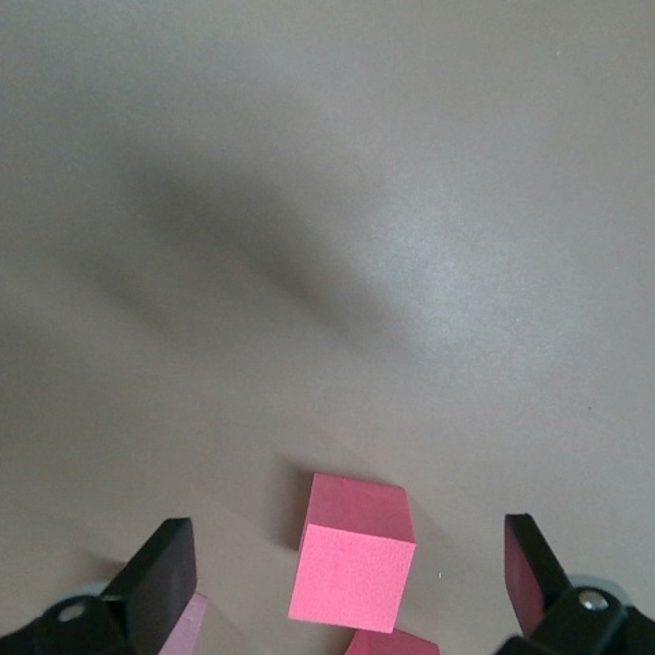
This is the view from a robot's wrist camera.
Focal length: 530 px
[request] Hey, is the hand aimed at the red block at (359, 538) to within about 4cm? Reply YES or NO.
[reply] NO
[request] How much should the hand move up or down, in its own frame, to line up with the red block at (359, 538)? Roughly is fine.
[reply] down: 0.07m
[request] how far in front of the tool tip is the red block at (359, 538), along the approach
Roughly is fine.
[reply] around 0.11m
